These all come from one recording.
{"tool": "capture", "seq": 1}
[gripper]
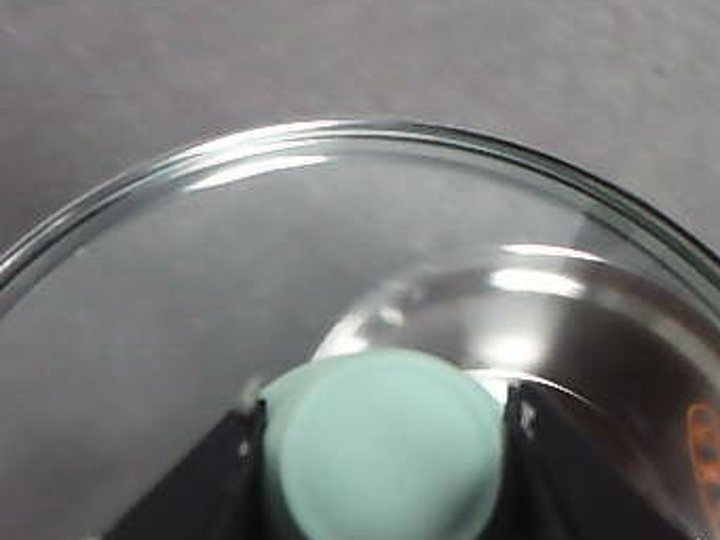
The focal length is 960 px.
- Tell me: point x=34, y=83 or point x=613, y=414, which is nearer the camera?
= point x=613, y=414
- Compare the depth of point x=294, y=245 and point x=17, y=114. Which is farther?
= point x=17, y=114
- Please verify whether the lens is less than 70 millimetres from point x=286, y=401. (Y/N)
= N
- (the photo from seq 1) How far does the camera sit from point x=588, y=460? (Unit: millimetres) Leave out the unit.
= 100
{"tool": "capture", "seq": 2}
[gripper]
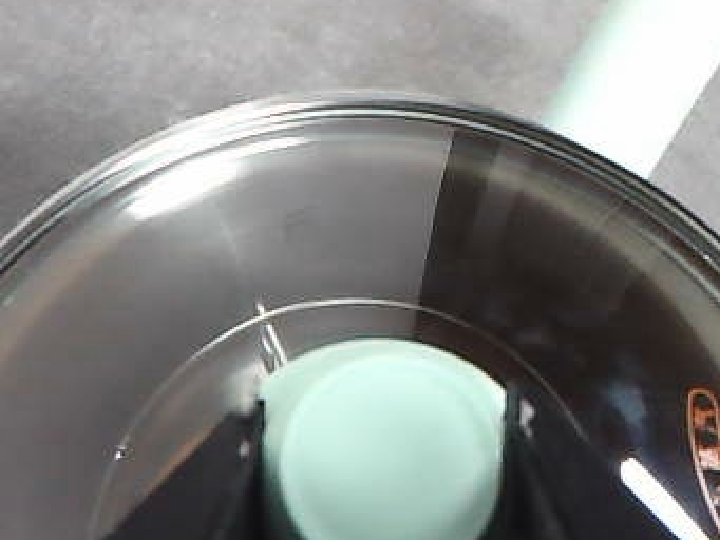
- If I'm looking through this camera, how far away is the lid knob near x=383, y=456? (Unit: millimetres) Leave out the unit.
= 110
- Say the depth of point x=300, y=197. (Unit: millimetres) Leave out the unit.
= 180
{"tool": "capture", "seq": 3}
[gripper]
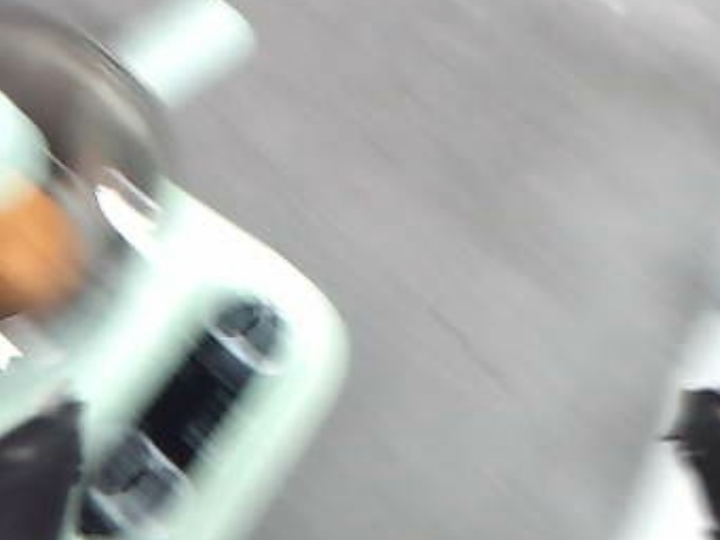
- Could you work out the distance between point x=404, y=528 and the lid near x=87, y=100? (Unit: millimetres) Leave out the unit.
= 269
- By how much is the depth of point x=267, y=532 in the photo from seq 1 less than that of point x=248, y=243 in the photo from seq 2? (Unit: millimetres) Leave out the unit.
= 69
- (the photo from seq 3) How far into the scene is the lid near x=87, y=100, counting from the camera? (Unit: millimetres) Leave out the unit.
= 383
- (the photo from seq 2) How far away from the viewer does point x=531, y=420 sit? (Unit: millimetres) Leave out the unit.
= 111
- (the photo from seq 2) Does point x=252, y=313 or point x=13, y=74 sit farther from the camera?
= point x=13, y=74
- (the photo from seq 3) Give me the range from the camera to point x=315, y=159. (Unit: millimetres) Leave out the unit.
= 585
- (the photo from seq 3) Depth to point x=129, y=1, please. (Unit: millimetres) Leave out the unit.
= 592
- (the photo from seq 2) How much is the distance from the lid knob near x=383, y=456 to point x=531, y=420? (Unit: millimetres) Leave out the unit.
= 17
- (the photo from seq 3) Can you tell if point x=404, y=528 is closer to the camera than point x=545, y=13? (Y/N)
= Y
